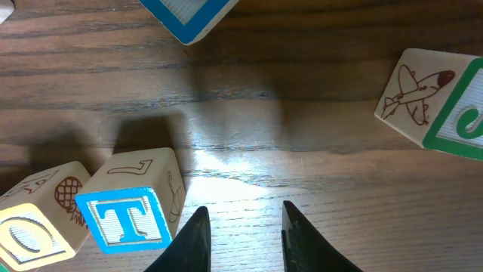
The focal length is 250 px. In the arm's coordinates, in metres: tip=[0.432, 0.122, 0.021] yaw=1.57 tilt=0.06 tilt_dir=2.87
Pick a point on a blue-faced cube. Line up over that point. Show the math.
Blue-faced cube: at (189, 17)
Going straight down, the gripper lands at: (238, 184)
Offset right in the picture ≈ -0.013 m
Offset up in the picture ≈ 0.072 m
Picture right, in the arm's axes = (cos(yaw), sin(yaw)) = (cos(1.57), sin(1.57)) = (0.001, 1.000)
Picture up, in the arm's axes = (-sin(yaw), cos(yaw)) = (-1.000, 0.001)
Move = offset right * picture right + offset up * picture up = -0.013 * (0.001, 1.000) + 0.072 * (-1.000, 0.001) = (-0.072, -0.013) m
Goal = tip + move = (0.432, 0.122) + (-0.072, -0.013) = (0.360, 0.109) m
Distance to move = sqrt((-0.072)^2 + (-0.013)^2) = 0.073 m
Already lined up (within 0.02 m)? 0.073 >= 0.02, so no
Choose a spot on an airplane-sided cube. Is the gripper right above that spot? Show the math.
Airplane-sided cube: at (430, 106)
Going straight down, the gripper lands at: (238, 184)
Offset right in the picture ≈ 0.063 m
Offset up in the picture ≈ 0.047 m
Picture right, in the arm's axes = (cos(yaw), sin(yaw)) = (cos(1.57), sin(1.57)) = (0.001, 1.000)
Picture up, in the arm's axes = (-sin(yaw), cos(yaw)) = (-1.000, 0.001)
Move = offset right * picture right + offset up * picture up = 0.063 * (0.001, 1.000) + 0.047 * (-1.000, 0.001) = (-0.047, 0.063) m
Goal = tip + move = (0.432, 0.122) + (-0.047, 0.063) = (0.385, 0.185) m
Distance to move = sqrt((-0.047)^2 + 0.063^2) = 0.079 m
Lined up (within 0.02 m)? 0.079 >= 0.02, so no
